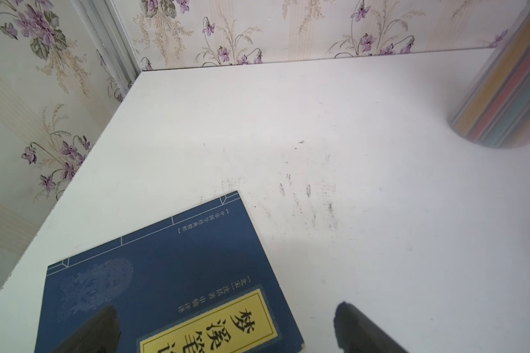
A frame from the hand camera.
Is the dark blue book on the gripper's line, within 3 cm?
1. No 2. Yes
1
Quick check: fingertips to the dark blue book, along the approach axis, how far?
1. 7 cm 2. 3 cm
1
